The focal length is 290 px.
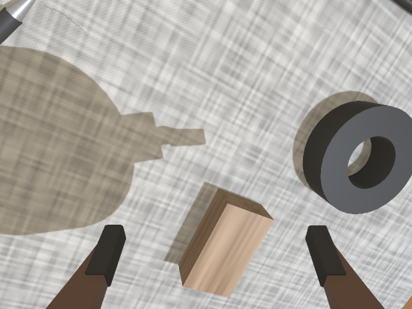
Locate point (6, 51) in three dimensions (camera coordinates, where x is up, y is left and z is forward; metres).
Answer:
(0.043, 0.084, 0.124)

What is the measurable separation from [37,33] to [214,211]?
0.385ft

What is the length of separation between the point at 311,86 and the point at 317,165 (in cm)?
4.4

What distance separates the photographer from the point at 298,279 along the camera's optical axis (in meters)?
0.203

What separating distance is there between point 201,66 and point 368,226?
0.538 feet

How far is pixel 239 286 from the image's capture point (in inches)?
7.61

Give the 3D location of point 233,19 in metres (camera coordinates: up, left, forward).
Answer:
(0.065, -0.013, 0.139)

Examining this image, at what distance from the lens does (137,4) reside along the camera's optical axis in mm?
129

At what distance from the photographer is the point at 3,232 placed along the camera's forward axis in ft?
0.485

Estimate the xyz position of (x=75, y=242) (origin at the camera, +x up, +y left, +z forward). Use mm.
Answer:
(-48, 71, 158)

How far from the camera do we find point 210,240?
154mm

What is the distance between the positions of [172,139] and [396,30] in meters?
0.140

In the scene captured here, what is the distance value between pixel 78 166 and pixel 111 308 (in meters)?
0.093

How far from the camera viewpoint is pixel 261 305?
0.667 feet

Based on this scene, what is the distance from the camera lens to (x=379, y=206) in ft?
0.566

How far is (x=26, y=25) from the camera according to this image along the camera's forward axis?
0.123 m

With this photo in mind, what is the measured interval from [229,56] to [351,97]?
7.9 cm

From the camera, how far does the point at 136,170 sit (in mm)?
152
